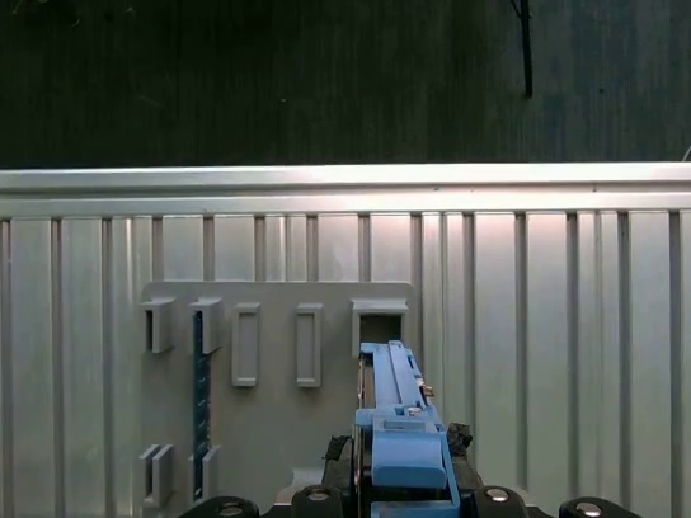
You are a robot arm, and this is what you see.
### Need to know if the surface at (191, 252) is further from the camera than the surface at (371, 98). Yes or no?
No.

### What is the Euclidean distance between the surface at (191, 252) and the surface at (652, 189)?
Roughly 35.6 cm.

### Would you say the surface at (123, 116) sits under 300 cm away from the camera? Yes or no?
Yes.

